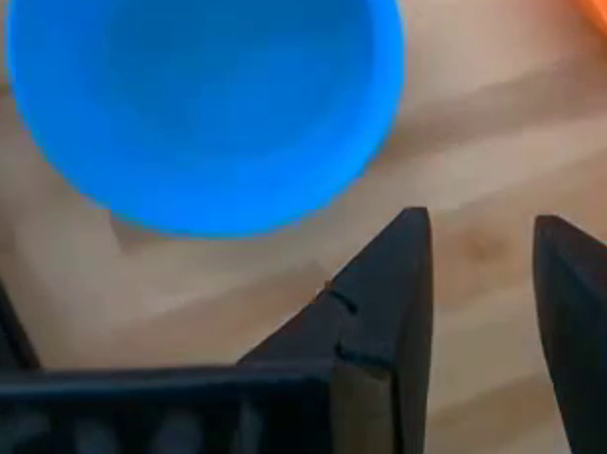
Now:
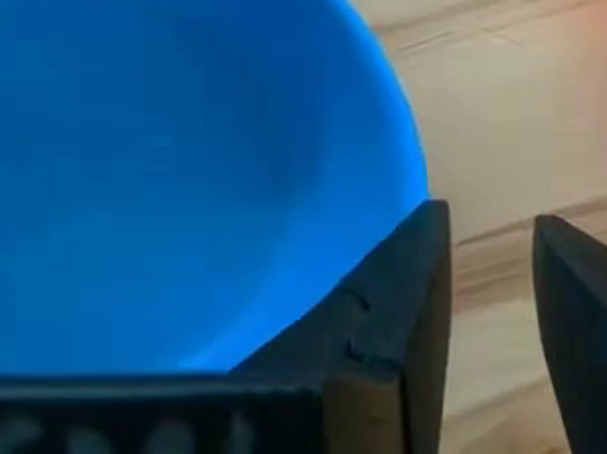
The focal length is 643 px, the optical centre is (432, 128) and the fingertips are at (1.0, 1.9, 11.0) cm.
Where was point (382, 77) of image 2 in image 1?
out of view
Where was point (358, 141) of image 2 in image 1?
[379, 31]
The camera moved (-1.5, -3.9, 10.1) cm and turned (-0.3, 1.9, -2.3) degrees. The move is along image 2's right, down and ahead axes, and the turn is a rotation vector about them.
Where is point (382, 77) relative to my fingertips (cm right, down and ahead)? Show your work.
Same point in image 1: out of view, so can't triangulate
Estimated depth ~ 13.1 cm
Right of the camera = (x - centre x) * depth / focal length = (382 - 432) * 13.1 / 643 = -1.0 cm
Down from the camera = (y - centre y) * depth / focal length = (77 - 128) * 13.1 / 643 = -1.0 cm
From the fingertips = (right, down, depth) - fingertips = (-1.0, -1.0, 13.1) - (1.0, 1.9, 11.0) = (-2.0, -2.9, 2.1) cm
Would the fingertips close on that exact spot? no
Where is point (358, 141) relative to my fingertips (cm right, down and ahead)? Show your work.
Same point in image 1: (379, 31)
Lens distortion: small
Corrected for the turn = (379, 31) rotated by (0.3, -1.9, 2.3) degrees = (361, 25)
Disparity in y = 25 - 141 = -116 px
Pixels from centre = 25 - 128 = -103 px
Depth = (focal length * move down - pixels from centre * move ahead) / disparity = (643 * (-3.9) - (-103) * 10.1) / (-116) = (-2507.7 - (-1040.3)) / (-116) = -1467.4 / (-116) = 12.7 cm
Right of the camera = (x - centre x) * depth / focal length = (358 - 432) * 12.7 / 643 = -1.5 cm
Down from the camera = (y - centre y) * depth / focal length = (141 - 128) * 12.7 / 643 = 0.3 cm
From the fingertips = (right, down, depth) - fingertips = (-1.5, 0.3, 12.7) - (1.0, 1.9, 11.0) = (-2.5, -1.6, 1.7) cm
Would the fingertips close on that exact spot? no
